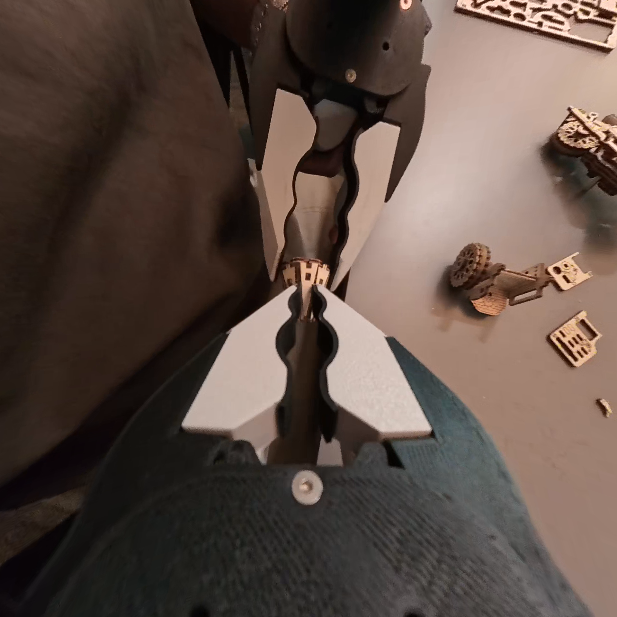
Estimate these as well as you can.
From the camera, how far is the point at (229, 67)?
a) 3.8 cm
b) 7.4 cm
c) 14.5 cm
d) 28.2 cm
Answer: d)
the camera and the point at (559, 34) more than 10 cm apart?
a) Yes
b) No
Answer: a)
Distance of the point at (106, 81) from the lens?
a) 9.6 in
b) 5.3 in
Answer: b)
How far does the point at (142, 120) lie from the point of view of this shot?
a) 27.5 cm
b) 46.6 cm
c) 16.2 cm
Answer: c)
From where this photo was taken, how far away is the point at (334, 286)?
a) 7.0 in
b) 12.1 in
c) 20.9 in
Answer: a)
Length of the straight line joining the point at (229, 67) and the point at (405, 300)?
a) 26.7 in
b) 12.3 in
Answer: b)
